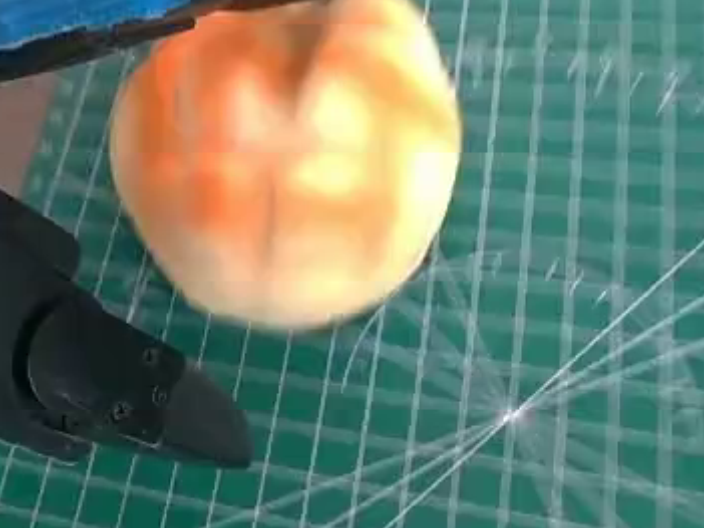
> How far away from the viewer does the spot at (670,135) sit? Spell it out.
eighteen centimetres
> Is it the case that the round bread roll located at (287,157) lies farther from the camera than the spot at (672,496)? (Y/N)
N
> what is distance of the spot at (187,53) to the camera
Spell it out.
fourteen centimetres
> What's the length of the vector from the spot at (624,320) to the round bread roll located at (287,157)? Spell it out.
eight centimetres
